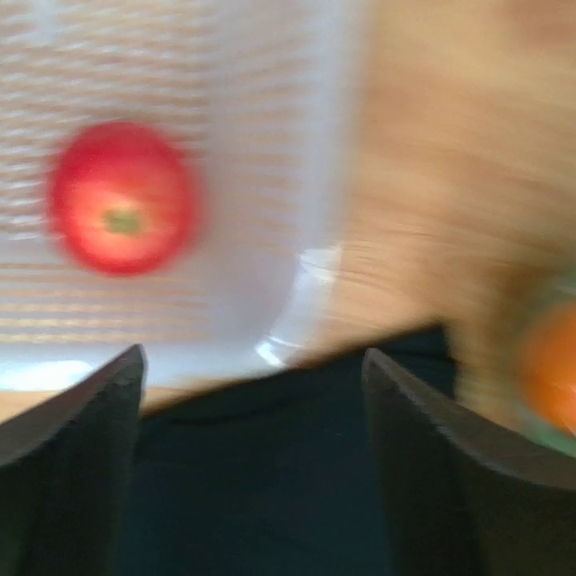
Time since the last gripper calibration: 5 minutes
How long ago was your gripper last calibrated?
My gripper was last calibrated 5 minutes ago.
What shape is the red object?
Round, like a ball
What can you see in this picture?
I see a round red object in a whitish plastic basket on a wooden-looking surface, with a dark cloth-like item between my gripper's fingers and part of an orange object at the right edge.
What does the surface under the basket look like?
It looks like light brown wood.
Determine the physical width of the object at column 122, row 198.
The real width of the object at column 122, row 198 is roughly 2.8 inches.
